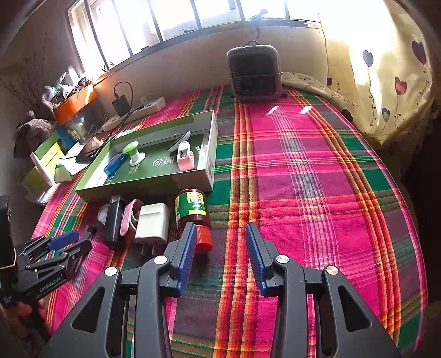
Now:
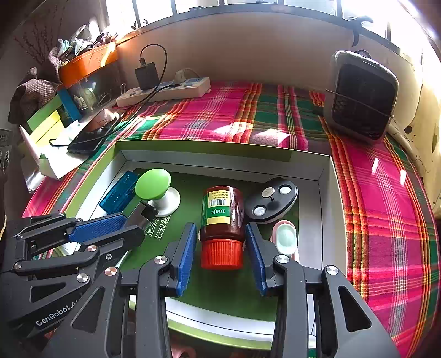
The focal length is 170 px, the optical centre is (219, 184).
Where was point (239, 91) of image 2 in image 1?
[184, 100]
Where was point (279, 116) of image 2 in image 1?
[205, 106]
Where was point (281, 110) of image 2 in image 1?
[207, 103]
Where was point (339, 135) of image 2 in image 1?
[246, 103]
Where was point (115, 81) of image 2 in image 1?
[98, 115]
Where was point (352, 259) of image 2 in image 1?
[239, 152]
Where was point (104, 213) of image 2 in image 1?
[106, 177]
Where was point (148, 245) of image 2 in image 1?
[129, 177]
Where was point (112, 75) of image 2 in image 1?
[95, 110]
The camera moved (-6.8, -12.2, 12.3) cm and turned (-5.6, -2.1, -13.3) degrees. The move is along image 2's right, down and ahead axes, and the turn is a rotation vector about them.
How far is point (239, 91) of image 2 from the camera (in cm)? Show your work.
Same point in image 1: (184, 100)
Lens distortion: too large to triangulate
Depth ~ 32.4 cm
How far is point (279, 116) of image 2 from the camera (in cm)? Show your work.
Same point in image 1: (205, 106)
Lens distortion: too large to triangulate
Depth ~ 24.7 cm
